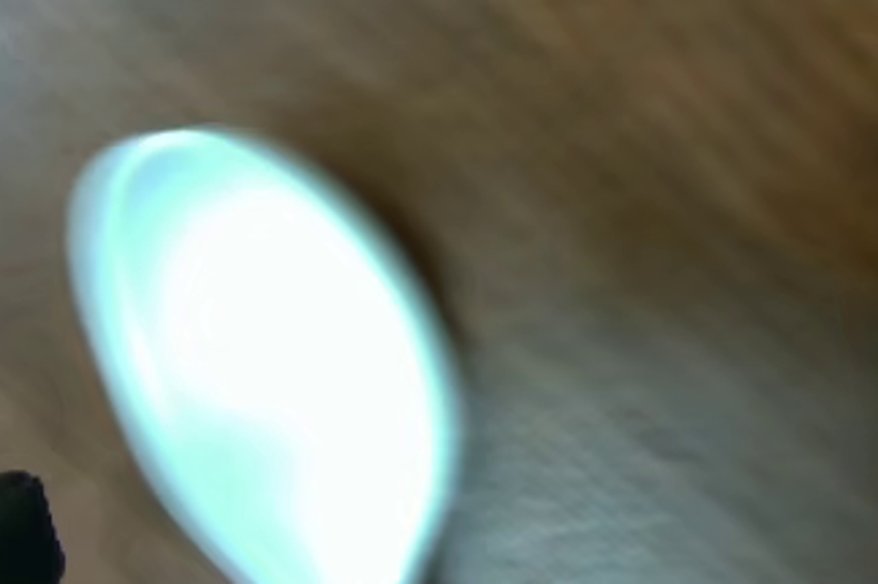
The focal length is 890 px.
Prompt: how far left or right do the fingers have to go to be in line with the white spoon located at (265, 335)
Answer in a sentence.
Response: Compared with the fingertips, the white spoon sits off to the side by 2.3 cm to the left.

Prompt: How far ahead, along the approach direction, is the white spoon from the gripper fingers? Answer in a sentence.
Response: The along-axis distance from the fingertips to the white spoon works out to 0.7 cm.

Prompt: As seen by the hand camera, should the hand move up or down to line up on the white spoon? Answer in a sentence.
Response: Going by the hand-eye camera, the hand must shift toward the white spoon up.

